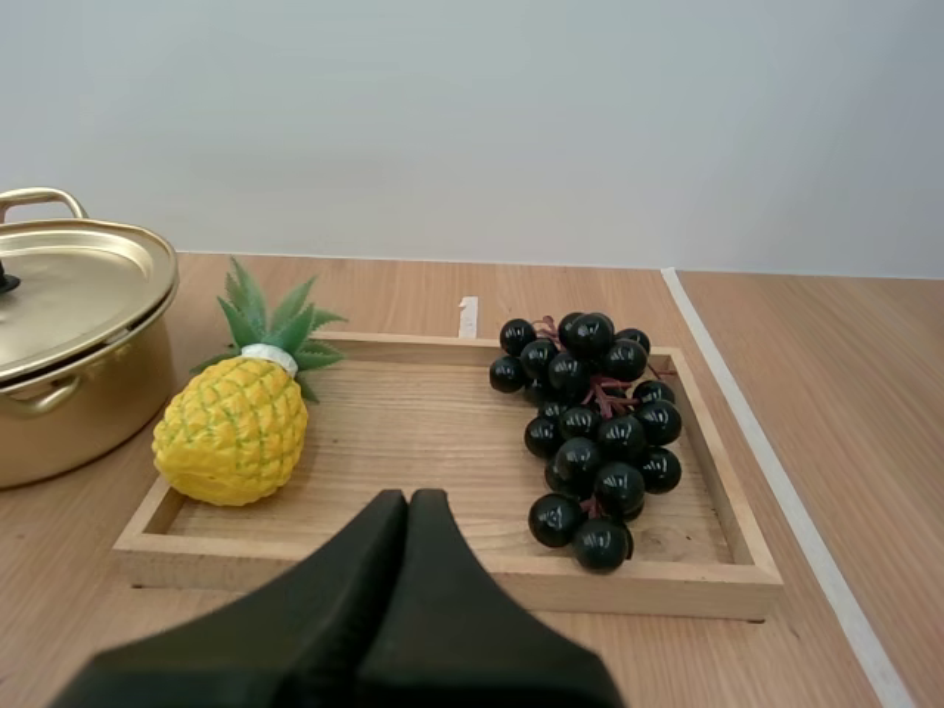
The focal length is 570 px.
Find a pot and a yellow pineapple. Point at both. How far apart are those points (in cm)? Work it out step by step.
Pot: at (86, 286), depth ≈ 29.0 cm
Yellow pineapple: at (227, 446), depth ≈ 22.5 cm
Gap in the image plane ≈ 12.4 cm
Depth gap = 29.0 − 22.5 = 6.5 cm
Straight-line distance = √(gap in the image plane² + depth gap²) = √(12.4² + 6.5²) = 14.0 cm
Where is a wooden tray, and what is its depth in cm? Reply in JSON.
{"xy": [410, 419], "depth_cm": 31.1}
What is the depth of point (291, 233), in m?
0.47
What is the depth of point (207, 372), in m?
0.25
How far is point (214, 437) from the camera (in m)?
0.22
